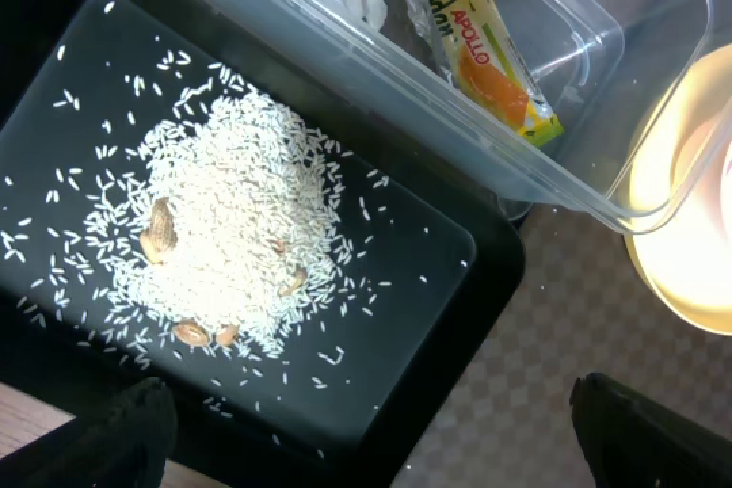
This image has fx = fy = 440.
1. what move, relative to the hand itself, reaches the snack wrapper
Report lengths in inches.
Move 2.4 inches to the right, 2.4 inches up and 7.5 inches forward.
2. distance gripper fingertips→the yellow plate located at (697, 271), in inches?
roughly 11.7 inches
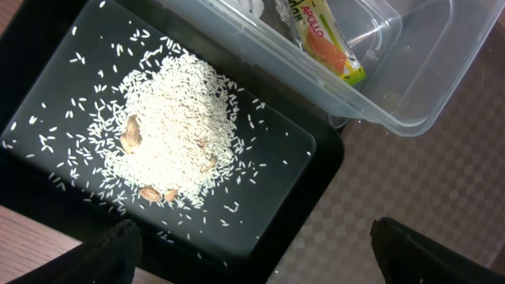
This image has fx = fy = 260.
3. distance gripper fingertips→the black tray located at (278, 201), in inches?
roughly 6.9 inches
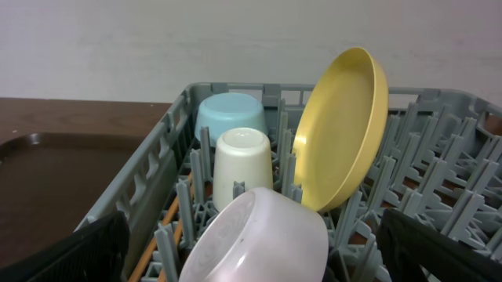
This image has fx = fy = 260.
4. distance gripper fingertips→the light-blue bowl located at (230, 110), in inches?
roughly 11.1 inches
